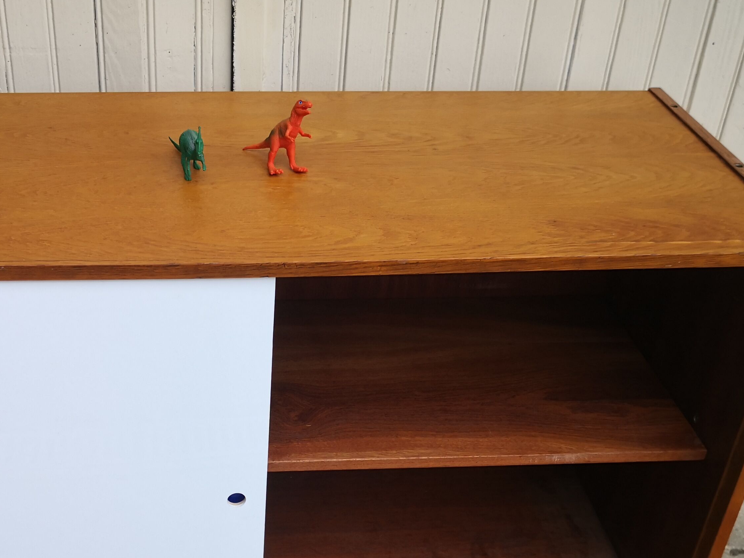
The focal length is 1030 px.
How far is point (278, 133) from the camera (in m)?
1.11
